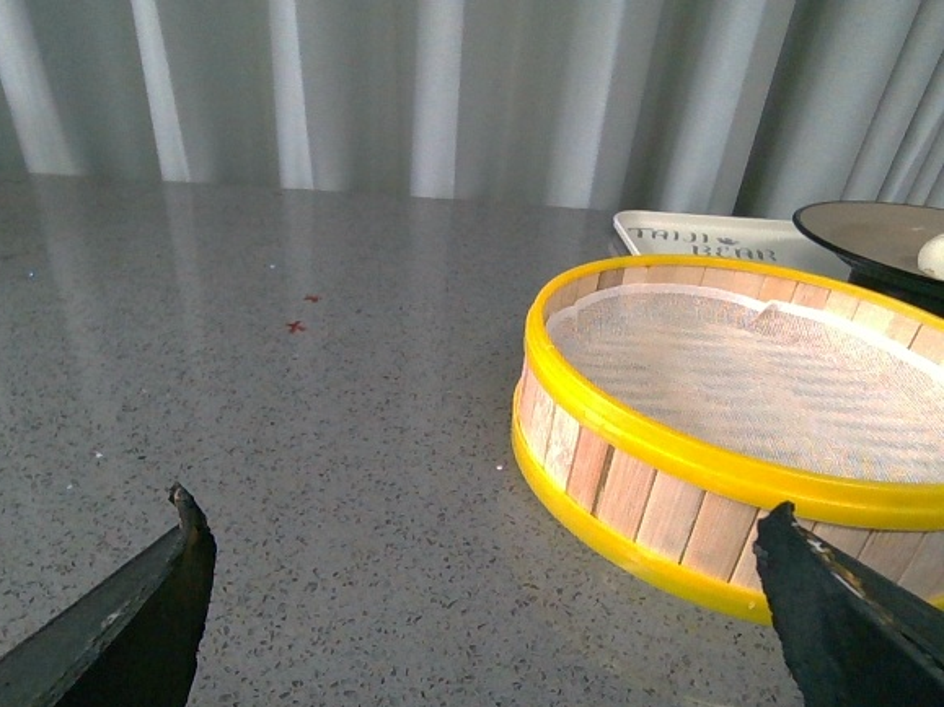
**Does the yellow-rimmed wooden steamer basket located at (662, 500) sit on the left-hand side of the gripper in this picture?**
Nope.

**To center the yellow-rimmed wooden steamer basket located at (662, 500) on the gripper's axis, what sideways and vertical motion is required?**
3.1 inches to the right; 3.2 inches down.

